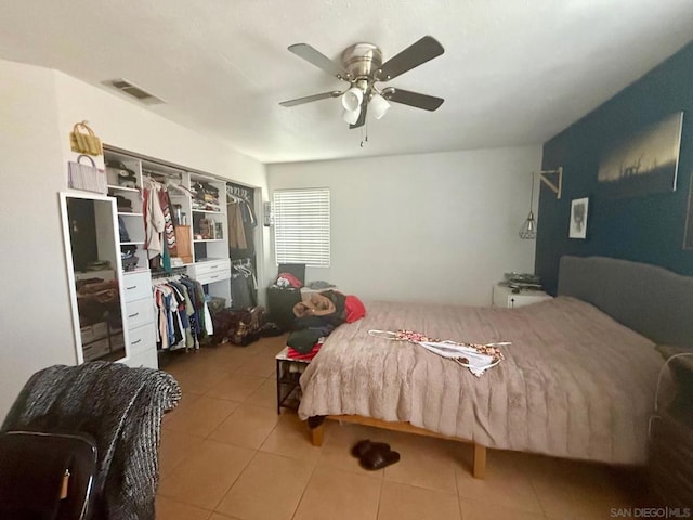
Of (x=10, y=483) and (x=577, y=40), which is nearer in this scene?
(x=10, y=483)

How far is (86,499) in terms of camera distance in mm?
776

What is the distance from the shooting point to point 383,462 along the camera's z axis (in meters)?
1.65

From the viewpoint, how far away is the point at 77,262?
1981 mm

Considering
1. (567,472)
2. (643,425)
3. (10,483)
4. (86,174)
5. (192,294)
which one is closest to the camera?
(10,483)

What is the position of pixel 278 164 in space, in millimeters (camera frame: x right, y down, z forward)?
(-1055, -1494, 4270)

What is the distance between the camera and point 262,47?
1568 mm

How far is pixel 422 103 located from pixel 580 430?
78.9 inches

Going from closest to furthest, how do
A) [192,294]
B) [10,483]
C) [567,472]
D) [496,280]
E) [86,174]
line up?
1. [10,483]
2. [567,472]
3. [86,174]
4. [192,294]
5. [496,280]

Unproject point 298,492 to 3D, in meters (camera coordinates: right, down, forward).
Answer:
(-0.26, 1.27, 1.49)

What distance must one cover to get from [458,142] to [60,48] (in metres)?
3.43

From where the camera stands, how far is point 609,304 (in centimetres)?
206

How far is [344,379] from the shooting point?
167 centimetres

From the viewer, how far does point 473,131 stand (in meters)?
2.91

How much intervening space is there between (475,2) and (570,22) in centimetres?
55

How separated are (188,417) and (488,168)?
4097mm

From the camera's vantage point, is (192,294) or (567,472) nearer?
(567,472)

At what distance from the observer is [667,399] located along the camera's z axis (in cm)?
123

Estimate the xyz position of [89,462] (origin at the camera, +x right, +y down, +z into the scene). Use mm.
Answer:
(-753, 591, 801)

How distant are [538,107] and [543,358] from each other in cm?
210

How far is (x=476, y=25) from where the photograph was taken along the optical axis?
1.41 meters

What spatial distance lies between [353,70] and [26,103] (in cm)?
206

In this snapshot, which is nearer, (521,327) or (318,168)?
(521,327)
